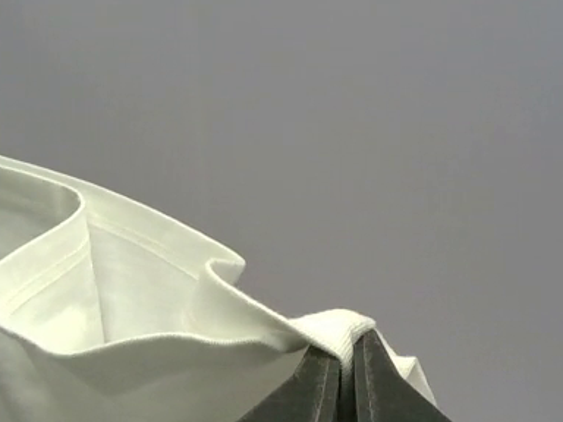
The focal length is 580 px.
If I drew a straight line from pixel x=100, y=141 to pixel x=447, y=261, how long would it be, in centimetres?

Looks like 51.6 centimetres.

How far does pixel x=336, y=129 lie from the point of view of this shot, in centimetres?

Estimated at 71.2 centimetres.

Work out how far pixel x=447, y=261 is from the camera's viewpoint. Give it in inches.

I'd estimate 27.0 inches.

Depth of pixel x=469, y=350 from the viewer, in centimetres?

It's 69.8 centimetres away.

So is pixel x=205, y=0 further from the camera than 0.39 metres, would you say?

Yes.

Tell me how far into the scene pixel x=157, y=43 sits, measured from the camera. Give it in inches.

Pixel x=157, y=43 sits about 30.8 inches away.

